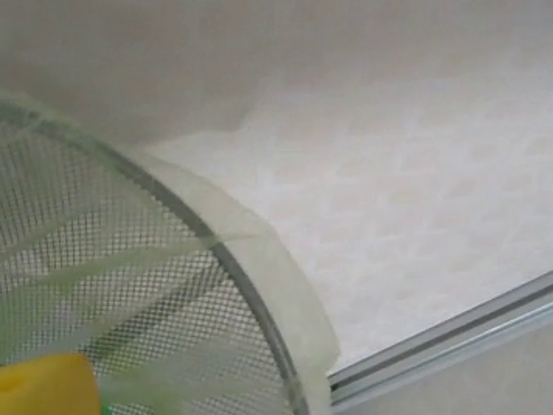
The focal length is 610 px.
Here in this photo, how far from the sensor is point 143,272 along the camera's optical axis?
0.315m

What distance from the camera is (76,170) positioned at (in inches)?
11.06

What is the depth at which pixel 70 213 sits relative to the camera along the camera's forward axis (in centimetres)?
29.7

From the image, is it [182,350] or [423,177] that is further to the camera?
[423,177]

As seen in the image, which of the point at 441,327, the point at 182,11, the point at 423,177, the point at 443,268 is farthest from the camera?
the point at 441,327

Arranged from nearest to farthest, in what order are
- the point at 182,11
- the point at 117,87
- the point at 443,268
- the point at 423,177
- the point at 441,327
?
the point at 182,11, the point at 117,87, the point at 423,177, the point at 443,268, the point at 441,327

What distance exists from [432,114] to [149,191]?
0.663 feet

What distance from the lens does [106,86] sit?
34.5 cm

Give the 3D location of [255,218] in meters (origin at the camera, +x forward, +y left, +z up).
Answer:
(0.312, 0.010, -0.005)

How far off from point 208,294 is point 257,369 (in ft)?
0.145

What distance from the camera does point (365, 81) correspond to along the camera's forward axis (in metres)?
0.366

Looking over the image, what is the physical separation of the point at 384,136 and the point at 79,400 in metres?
0.342

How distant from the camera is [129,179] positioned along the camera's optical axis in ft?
0.946

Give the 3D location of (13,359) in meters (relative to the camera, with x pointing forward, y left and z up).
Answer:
(0.363, 0.152, -0.088)

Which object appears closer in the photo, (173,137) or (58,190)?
(58,190)

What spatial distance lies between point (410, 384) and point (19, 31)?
626 millimetres

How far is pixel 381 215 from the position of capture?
497 millimetres

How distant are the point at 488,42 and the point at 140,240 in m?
0.227

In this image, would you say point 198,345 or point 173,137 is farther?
point 173,137

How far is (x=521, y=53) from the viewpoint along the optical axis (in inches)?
14.18

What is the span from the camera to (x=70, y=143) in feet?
0.888

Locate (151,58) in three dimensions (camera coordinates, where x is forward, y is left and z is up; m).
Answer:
(0.333, 0.067, 0.081)

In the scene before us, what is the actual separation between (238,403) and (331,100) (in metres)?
0.186
